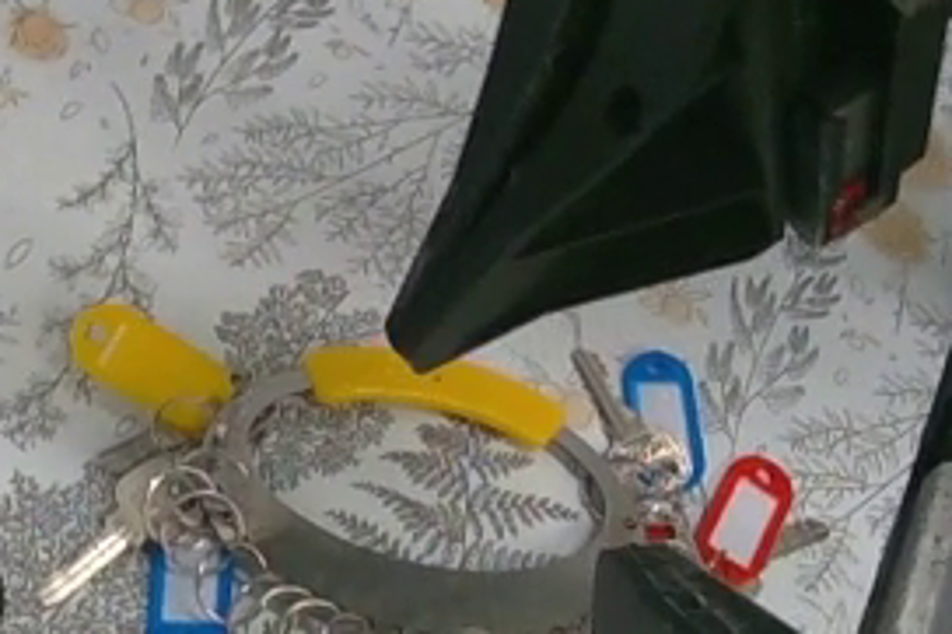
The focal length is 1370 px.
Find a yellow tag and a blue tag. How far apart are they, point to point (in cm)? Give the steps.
Yellow tag: at (124, 348), depth ≈ 38.2 cm
Blue tag: at (187, 590), depth ≈ 36.6 cm
Gap in the image plane ≈ 6.8 cm
Depth gap = 38.2 - 36.6 = 1.6 cm
Straight-line distance = √(gap in the image plane² + depth gap²) = √(6.8² + 1.6²) = 7.0 cm
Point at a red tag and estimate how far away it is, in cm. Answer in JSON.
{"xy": [754, 495], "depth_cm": 42.5}
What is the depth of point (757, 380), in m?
0.449
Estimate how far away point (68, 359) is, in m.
0.391
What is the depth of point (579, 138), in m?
0.239
